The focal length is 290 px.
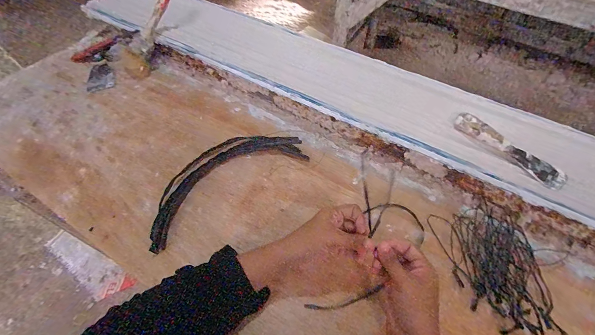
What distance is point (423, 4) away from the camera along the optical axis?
2.000 metres

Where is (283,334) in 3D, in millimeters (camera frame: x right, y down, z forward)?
(-19, 217, 370)

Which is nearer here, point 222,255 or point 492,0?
point 222,255

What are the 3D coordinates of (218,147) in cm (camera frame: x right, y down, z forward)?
(-14.7, -3.7, 53.2)

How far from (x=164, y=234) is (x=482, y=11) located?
2.367 metres

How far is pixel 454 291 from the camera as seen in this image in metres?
0.397

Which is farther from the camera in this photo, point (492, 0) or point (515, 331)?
point (492, 0)

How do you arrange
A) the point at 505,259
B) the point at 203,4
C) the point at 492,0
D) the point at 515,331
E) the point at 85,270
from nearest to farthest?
the point at 515,331 → the point at 505,259 → the point at 203,4 → the point at 492,0 → the point at 85,270

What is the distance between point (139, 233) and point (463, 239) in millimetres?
497

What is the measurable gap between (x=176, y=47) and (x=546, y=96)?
7.514ft

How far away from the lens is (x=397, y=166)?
0.511 metres

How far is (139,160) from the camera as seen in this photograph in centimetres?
50.7

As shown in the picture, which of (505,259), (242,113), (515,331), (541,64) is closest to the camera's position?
(515,331)

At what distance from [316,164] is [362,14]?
3.603 ft

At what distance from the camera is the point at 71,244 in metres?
1.206

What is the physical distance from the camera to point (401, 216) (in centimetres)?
45.7

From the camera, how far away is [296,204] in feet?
1.568

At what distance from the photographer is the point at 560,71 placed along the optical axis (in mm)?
1790

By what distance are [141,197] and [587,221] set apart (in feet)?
2.179

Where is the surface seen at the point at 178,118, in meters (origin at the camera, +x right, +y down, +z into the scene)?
(-0.242, -0.101, 0.582)

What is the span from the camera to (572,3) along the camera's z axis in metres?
0.934

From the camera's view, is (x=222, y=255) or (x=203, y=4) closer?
(x=222, y=255)

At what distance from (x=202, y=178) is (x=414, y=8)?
215.2 centimetres
